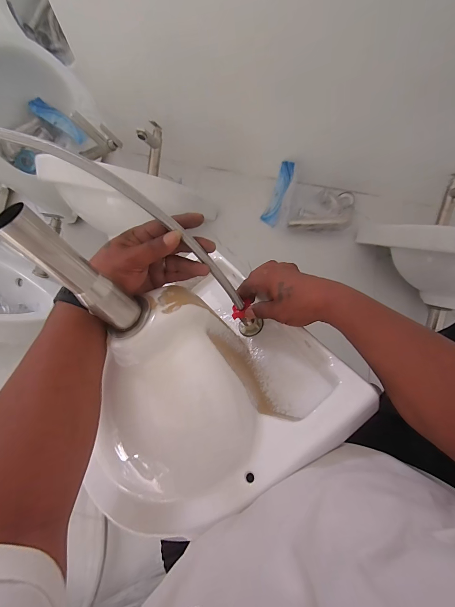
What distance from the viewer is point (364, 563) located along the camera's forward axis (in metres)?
0.206

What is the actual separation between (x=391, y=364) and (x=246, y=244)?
650 mm

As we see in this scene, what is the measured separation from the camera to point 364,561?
20.8cm

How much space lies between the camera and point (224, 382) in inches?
13.18

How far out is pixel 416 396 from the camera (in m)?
0.288

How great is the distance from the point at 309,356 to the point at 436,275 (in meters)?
0.510

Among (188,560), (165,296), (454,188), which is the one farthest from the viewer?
(454,188)

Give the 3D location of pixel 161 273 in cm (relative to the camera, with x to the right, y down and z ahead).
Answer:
(-8.4, -3.9, 37.6)

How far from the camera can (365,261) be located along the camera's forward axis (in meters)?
0.891

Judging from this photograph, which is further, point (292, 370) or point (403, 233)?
point (403, 233)

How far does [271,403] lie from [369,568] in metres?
0.196

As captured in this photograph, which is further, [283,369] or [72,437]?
[283,369]

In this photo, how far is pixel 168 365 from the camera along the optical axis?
1.058 feet

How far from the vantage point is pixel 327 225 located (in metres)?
0.837

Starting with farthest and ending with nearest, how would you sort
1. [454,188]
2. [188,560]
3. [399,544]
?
[454,188], [188,560], [399,544]

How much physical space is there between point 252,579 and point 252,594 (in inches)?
0.41

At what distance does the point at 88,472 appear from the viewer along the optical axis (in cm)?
36.9

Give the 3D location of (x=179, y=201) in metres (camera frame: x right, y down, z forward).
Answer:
(-0.108, -0.229, 0.663)

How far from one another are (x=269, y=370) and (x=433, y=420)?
201mm

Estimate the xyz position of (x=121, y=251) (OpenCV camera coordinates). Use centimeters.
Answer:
(-11.5, -5.7, 32.1)

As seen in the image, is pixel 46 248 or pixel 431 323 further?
pixel 431 323

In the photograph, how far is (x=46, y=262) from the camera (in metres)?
0.246

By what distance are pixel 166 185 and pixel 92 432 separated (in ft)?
1.681
